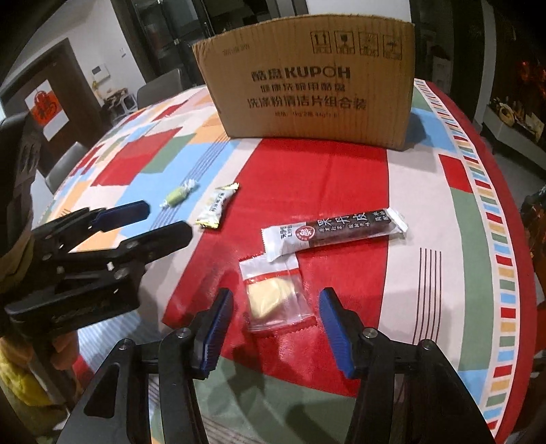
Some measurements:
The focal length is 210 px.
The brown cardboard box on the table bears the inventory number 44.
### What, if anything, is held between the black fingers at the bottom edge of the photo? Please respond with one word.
Nothing

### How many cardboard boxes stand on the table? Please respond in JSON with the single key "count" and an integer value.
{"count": 1}

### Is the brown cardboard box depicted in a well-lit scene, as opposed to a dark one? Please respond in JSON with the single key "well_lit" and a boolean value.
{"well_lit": true}

### Camera-to-spot located at <178, 195> range?
21.6 cm

### Depth-wise, which is further back, the white-and-gold packet located at <217, 209> or the table located at <427, 273>?
the white-and-gold packet

### depth of the long dark-and-white bar located at <336, 230>
14.2 cm

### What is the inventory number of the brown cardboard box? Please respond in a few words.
Inventory number 44

